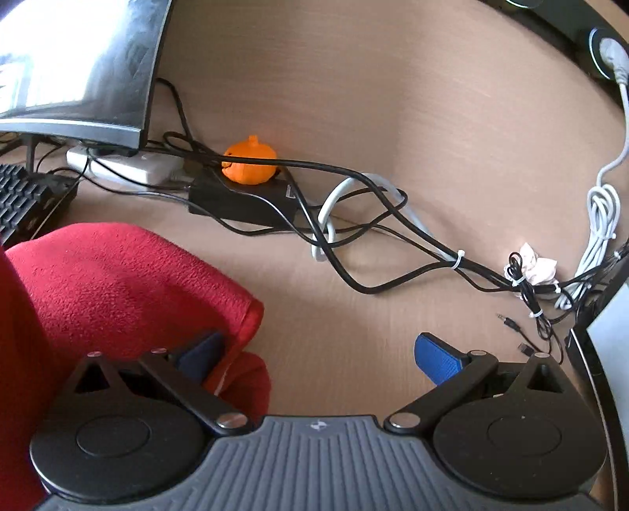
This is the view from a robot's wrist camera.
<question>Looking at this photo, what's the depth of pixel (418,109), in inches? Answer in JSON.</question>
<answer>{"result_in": 9.2}</answer>
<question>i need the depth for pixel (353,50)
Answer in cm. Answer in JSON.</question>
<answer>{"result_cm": 21.3}</answer>
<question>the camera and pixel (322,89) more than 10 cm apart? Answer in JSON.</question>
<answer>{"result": true}</answer>
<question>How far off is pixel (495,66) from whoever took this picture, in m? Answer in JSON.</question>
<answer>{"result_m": 0.187}</answer>
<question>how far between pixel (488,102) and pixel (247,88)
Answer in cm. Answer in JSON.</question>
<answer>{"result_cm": 23.1}</answer>
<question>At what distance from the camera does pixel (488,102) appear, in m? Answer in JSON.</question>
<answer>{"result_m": 0.210}</answer>
